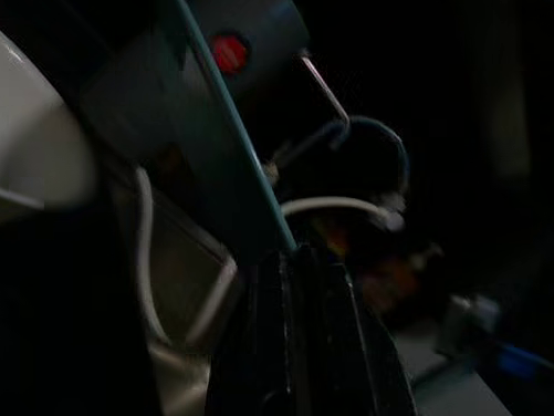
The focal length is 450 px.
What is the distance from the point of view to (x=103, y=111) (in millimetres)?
426

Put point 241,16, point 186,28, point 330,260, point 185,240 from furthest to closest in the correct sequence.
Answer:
point 185,240 > point 241,16 > point 186,28 > point 330,260

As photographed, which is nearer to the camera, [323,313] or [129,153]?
[323,313]

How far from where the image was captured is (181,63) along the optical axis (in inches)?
6.05

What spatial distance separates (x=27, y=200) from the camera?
0.692 ft

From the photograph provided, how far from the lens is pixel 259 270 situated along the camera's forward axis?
3.65 inches

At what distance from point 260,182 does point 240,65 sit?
14.00 inches

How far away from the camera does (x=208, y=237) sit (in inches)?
23.03

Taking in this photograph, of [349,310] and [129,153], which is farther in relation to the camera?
[129,153]

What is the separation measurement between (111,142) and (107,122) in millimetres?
21

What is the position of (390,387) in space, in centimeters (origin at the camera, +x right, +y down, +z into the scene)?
(1.7, 2.7, 6.8)

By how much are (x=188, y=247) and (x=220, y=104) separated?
0.434 meters

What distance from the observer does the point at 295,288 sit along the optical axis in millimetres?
94

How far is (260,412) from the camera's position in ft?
0.209

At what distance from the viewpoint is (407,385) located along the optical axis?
0.224 ft

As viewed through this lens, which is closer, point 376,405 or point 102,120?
point 376,405

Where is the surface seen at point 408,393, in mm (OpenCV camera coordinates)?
(20, 28, 67)

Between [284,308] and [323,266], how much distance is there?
13mm

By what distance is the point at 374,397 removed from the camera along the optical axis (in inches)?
2.55

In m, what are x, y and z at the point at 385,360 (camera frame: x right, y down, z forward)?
(0.017, 0.024, 0.072)

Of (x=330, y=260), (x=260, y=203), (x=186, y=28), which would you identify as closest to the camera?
(x=330, y=260)

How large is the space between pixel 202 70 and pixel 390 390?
10.5 centimetres

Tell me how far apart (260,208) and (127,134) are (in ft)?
1.192
